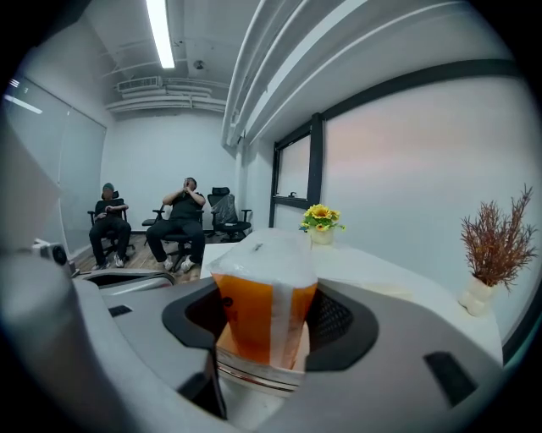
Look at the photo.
Work out how far the spot at (338, 201) is from the camera's viewpoint.
1: 201 centimetres 2: 25 centimetres 3: 101 centimetres 4: 50 centimetres
-> 3
Quick one: the spot at (168, 254) or the spot at (306, 123), which is farther out from the camera?
1: the spot at (306, 123) 2: the spot at (168, 254)
-> 2
What's the spatial distance between the spot at (306, 123) and the spot at (178, 174)?
1: 146 centimetres 2: 253 centimetres
-> 2
How far is it from the spot at (198, 176) over to the spot at (158, 217)?
1: 242 centimetres 2: 63 centimetres 3: 32 centimetres 4: 124 centimetres
-> 4
Is the camera more than 300 centimetres away from the spot at (158, 217)?
1: No 2: Yes
-> 1
Find the depth of the spot at (198, 176).
1: 349 centimetres 2: 243 centimetres
-> 2
What depth does the camera see the spot at (301, 148) at?
1: 68 centimetres 2: 33 centimetres 3: 138 centimetres
-> 3
What is the Euclidean distance between the spot at (168, 254) and the spot at (338, 201)?
1: 396 centimetres 2: 226 centimetres
-> 2
